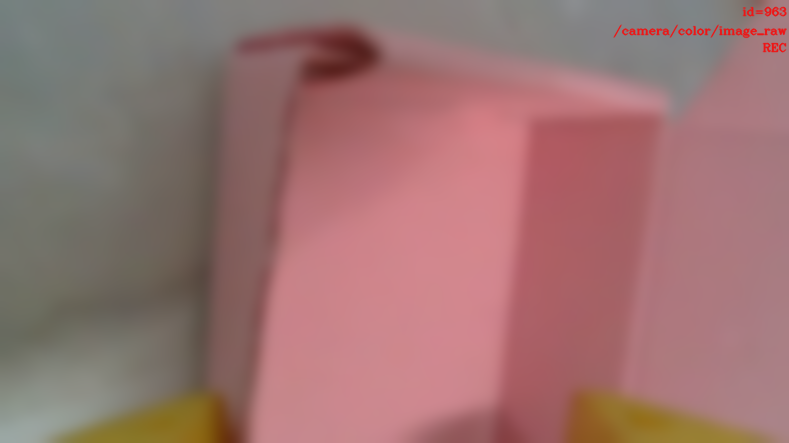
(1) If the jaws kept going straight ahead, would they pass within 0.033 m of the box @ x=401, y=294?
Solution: Yep.
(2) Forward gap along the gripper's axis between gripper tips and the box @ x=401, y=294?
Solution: Approximately 0.06 m.
